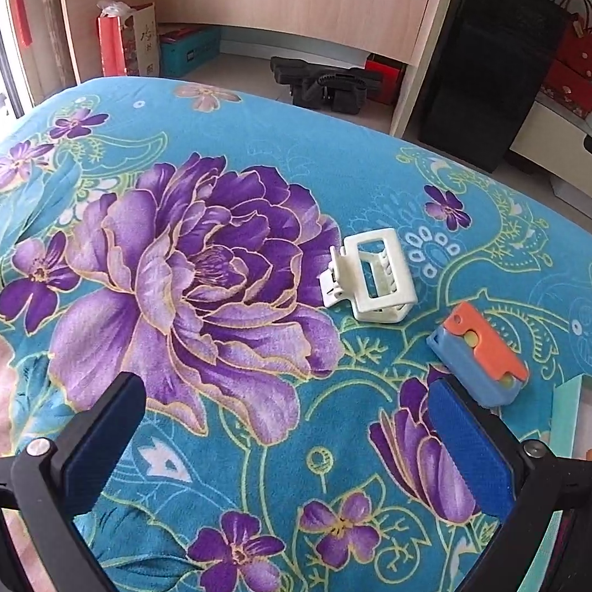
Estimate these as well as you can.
> Relative to the white clip, is the floral cloth seen at (156, 228) on the left or the right in the image?
Left.
> If the fingers spread to 3 cm, is the white clip narrow enough for them? (Y/N)
N.
